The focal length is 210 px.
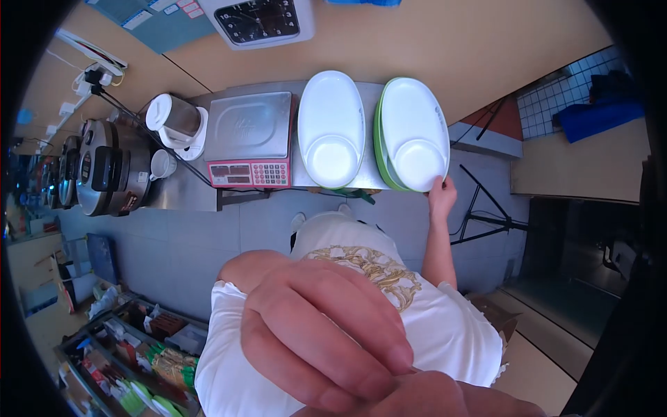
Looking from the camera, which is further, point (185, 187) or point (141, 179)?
point (185, 187)

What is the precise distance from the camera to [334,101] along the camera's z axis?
58.2 cm

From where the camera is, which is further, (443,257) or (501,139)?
(501,139)

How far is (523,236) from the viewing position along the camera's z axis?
1.573 metres

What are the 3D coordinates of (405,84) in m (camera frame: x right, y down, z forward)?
(0.231, -0.399, 0.564)

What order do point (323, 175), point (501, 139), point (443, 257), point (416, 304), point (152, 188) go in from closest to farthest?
point (416, 304) < point (443, 257) < point (323, 175) < point (152, 188) < point (501, 139)

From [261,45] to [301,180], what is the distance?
483 millimetres

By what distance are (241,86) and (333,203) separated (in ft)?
3.259

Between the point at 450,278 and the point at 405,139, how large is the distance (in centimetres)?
39.6

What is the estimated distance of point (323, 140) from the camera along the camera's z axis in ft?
1.973

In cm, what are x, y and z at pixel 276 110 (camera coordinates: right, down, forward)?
(-17.3, -30.8, 60.0)

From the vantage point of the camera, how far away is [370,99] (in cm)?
71.2

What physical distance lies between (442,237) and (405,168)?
0.708 feet

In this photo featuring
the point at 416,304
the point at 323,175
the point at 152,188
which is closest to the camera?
the point at 416,304

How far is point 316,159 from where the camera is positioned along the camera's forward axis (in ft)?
1.977

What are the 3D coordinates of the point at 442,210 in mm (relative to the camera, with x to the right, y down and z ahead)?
(277, 2, 483)

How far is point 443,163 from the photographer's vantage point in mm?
547

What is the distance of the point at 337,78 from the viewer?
55.9cm

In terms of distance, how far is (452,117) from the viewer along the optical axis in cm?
87.9

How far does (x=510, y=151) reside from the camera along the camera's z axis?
4.517ft

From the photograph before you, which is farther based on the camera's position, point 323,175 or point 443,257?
point 323,175

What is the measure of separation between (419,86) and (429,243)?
1.586ft

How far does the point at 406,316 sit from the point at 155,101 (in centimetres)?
85.7
